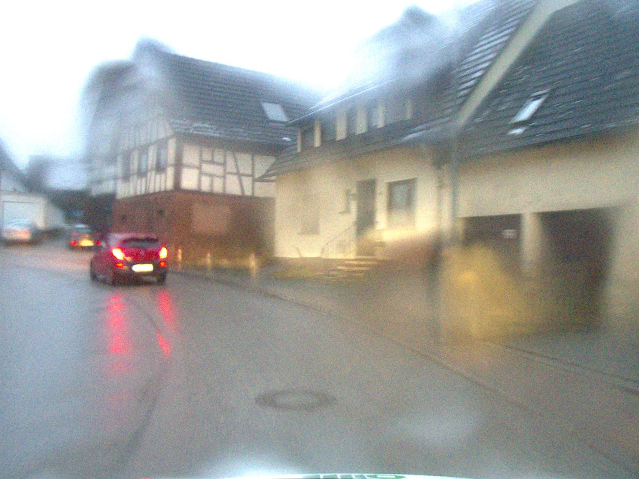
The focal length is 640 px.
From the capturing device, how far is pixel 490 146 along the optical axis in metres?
15.1

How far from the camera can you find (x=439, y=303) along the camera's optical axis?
14.1 m

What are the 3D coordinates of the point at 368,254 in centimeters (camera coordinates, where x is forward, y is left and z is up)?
(1977, -151, -43)

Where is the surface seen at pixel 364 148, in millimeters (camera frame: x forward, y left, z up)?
(19867, -1378, 2679)

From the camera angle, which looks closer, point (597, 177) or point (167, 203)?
point (597, 177)

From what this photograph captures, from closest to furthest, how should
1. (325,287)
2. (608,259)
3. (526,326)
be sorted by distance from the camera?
1. (526,326)
2. (608,259)
3. (325,287)

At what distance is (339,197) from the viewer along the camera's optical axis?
21.7m

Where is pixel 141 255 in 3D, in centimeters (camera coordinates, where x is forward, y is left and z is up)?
(1779, 490, -41)

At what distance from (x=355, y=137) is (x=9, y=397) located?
15998 mm

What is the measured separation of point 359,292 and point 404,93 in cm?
575

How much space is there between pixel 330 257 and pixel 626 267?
37.9ft

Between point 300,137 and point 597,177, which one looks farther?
point 300,137

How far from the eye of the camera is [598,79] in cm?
1341

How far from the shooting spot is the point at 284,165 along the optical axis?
2514 cm

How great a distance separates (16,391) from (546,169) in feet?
36.3

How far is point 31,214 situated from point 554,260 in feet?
126

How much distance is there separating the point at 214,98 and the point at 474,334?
2108cm

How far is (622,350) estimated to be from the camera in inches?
332

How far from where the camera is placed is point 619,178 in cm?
1220

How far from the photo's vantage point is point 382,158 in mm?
19398

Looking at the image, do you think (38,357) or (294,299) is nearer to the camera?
(38,357)

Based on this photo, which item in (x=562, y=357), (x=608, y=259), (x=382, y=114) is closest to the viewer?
(x=562, y=357)

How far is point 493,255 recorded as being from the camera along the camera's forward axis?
50.8 ft
